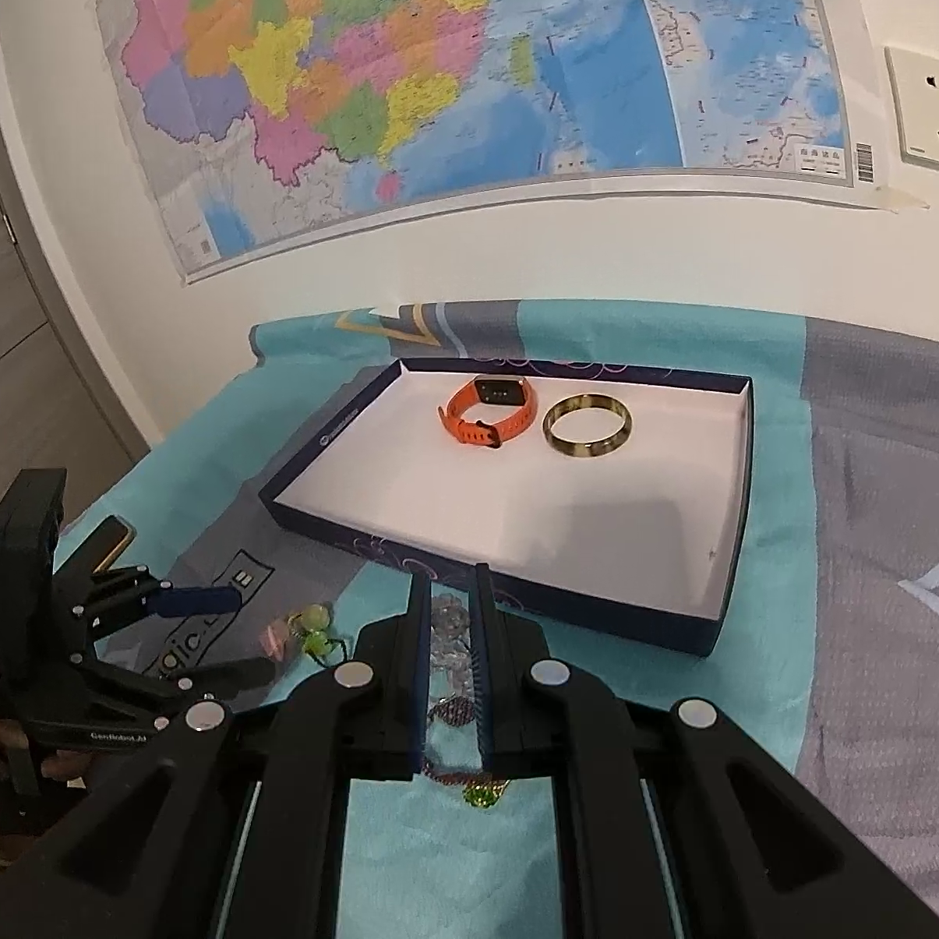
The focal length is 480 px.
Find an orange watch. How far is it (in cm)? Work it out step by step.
Location: (488, 388)
Opposite edges: (453, 435), (530, 384)
Size in pixels = √((530 − 453)² + (435 − 384)²) = 92 px
True size ≈ 7.0 cm
Depth = focal length × true size ÷ size in pixels = 480 × 7.0 ÷ 92 = 36.5 cm
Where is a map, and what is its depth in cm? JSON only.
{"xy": [307, 79], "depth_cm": 35.6}
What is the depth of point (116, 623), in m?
0.21
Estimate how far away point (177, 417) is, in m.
1.17
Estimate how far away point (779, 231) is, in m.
0.26
